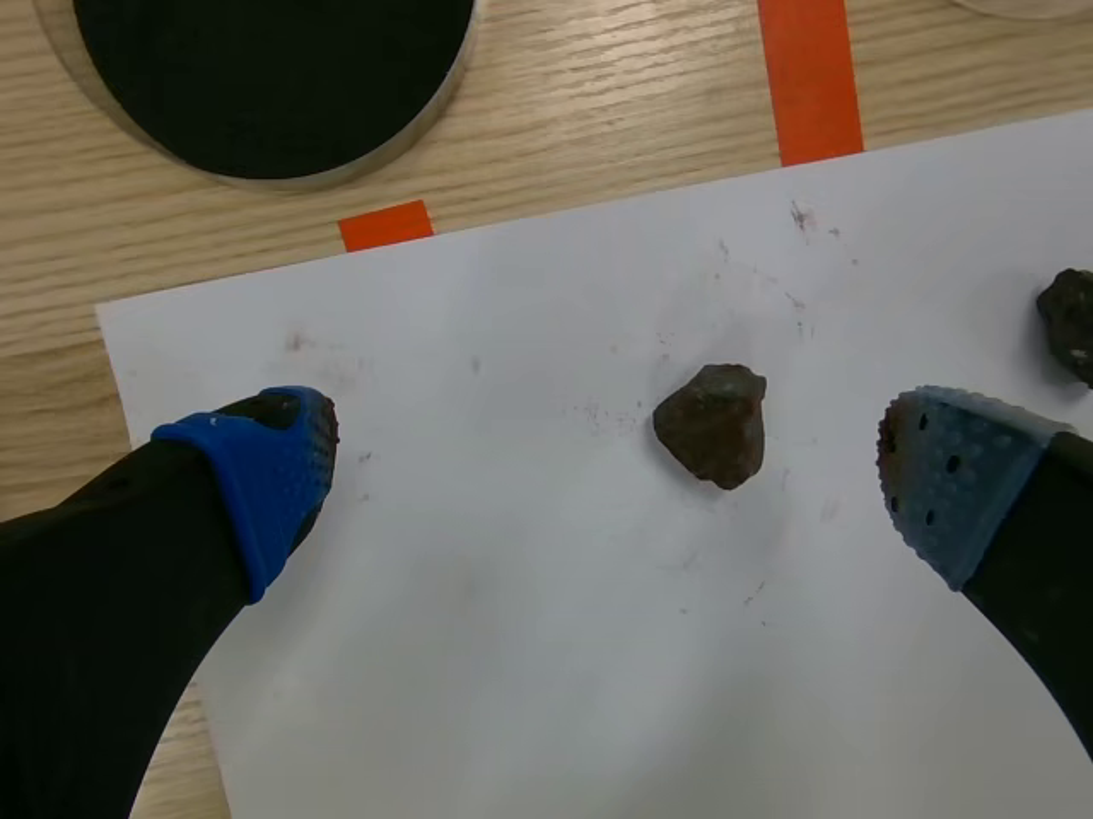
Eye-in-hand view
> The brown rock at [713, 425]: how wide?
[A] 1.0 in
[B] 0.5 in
A
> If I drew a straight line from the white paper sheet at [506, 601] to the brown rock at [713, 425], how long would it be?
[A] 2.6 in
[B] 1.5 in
A
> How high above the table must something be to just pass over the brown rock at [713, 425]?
0.8 in.
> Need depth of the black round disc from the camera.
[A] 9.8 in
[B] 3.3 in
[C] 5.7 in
C
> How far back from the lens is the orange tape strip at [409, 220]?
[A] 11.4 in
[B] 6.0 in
B
